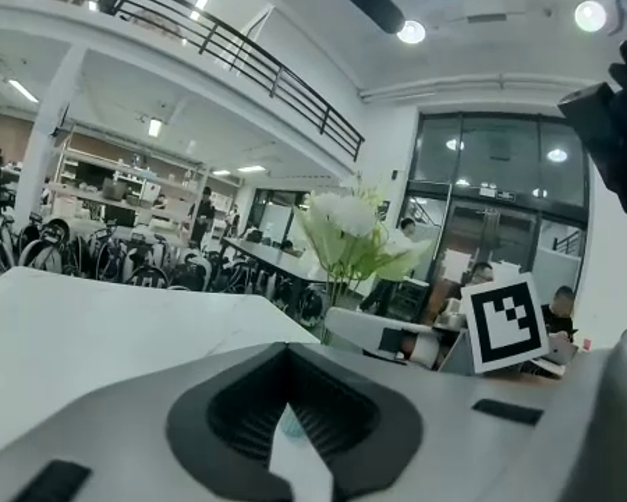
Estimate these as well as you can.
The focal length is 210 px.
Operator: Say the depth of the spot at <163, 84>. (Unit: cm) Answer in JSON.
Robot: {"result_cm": 178.7}
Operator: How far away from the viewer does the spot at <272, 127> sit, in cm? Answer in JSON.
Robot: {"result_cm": 281.6}
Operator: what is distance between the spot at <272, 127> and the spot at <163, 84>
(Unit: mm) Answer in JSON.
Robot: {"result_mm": 1632}
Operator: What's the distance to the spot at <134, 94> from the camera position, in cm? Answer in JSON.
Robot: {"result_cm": 206.1}
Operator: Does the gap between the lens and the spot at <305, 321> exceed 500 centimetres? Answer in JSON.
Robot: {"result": false}
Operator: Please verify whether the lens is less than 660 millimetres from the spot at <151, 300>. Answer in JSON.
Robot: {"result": true}
